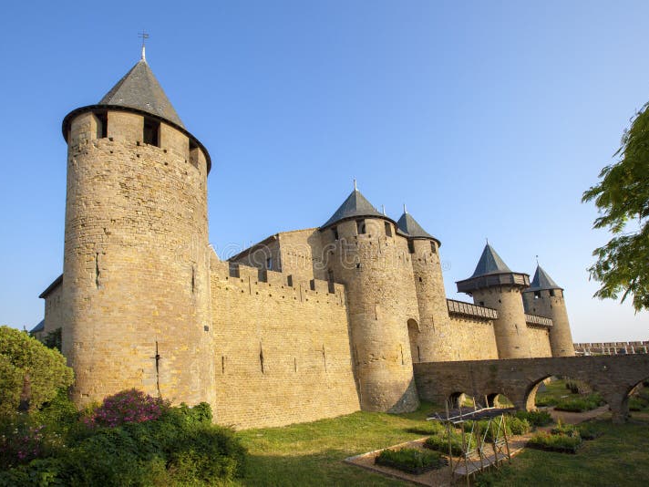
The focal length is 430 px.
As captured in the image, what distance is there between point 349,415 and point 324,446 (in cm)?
605

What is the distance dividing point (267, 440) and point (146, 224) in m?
7.55

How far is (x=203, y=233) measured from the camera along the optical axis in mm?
13401

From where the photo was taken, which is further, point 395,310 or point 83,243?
point 395,310

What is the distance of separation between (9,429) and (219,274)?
929 cm

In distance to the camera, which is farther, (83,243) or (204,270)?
(204,270)

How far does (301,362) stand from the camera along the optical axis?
58.4ft

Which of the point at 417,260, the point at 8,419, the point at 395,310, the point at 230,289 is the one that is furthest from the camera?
the point at 417,260

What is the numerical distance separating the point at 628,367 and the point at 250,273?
574 inches

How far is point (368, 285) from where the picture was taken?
20988mm

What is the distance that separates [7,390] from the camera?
8567 mm

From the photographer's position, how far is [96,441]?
24.4 ft

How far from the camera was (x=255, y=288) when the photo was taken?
55.5ft

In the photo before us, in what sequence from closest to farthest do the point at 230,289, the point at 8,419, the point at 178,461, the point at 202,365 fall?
the point at 8,419 < the point at 178,461 < the point at 202,365 < the point at 230,289

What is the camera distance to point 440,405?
68.4 ft

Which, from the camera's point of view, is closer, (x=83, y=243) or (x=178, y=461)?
(x=178, y=461)

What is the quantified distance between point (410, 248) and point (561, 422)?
41.0 ft

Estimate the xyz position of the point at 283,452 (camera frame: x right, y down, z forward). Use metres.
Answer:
(-1.13, 5.79, 11.98)

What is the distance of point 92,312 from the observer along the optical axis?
10.4 meters

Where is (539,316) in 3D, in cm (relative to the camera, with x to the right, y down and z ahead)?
(1922, 651, 3949)

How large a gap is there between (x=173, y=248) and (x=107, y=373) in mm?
3524

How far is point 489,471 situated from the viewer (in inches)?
391

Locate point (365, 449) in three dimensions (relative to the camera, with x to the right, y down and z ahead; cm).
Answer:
(117, 599, 1269)
